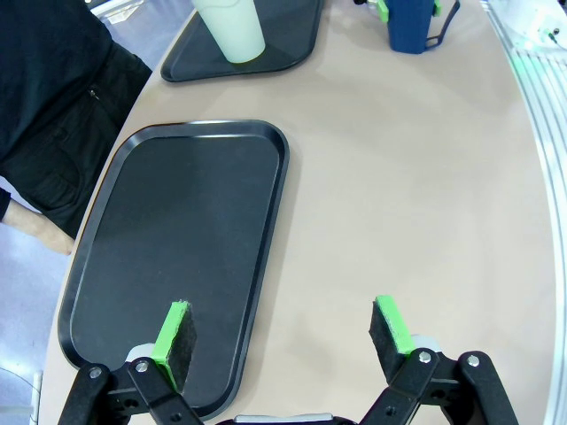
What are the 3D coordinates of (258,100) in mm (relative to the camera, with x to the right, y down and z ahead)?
(-34, -162, 416)

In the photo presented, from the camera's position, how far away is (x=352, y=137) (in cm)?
35.8

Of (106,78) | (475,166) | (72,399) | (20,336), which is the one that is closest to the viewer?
(72,399)

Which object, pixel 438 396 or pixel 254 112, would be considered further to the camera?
pixel 254 112

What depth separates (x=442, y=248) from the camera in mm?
285

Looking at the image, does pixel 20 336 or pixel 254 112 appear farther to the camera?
pixel 20 336

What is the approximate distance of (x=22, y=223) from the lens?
448 millimetres

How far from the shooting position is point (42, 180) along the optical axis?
16.80 inches

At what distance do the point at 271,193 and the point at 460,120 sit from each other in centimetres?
24.4

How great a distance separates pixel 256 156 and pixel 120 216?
0.20 meters

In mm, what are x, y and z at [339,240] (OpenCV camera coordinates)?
(56, 21, 313)

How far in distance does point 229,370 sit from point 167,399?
0.22m

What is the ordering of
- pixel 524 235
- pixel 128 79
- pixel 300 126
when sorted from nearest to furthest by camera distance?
pixel 524 235 → pixel 300 126 → pixel 128 79

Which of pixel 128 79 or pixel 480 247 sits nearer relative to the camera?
pixel 480 247

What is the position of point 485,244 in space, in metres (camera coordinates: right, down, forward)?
(0.201, 0.025, 0.274)

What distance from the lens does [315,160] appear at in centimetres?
35.6

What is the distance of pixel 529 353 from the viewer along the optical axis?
0.725 feet

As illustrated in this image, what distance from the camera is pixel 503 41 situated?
549 millimetres

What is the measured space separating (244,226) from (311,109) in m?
0.17

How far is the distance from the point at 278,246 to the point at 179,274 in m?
0.11

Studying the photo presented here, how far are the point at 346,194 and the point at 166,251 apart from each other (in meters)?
0.21

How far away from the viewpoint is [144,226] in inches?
14.71

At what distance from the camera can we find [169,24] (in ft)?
7.73
